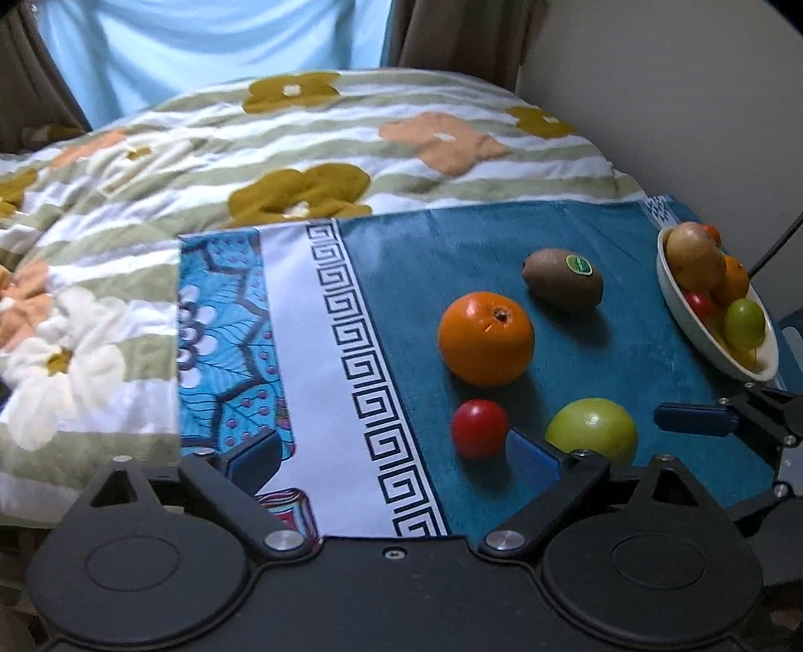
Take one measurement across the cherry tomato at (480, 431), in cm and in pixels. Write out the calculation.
Physical span: about 3.2 cm
Edge pixels: (480, 399), (480, 458)
Span in pixels = 458 - 399 = 59 px
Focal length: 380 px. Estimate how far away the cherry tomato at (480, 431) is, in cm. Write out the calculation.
Distance from the camera = focal length * physical span / span in pixels = 380 * 3.2 / 59 = 20.6 cm
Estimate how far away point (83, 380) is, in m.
0.373
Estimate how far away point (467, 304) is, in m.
0.209
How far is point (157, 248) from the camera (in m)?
0.530
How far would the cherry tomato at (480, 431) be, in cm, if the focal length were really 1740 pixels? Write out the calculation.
Distance from the camera = focal length * physical span / span in pixels = 1740 * 3.2 / 59 = 94.4 cm
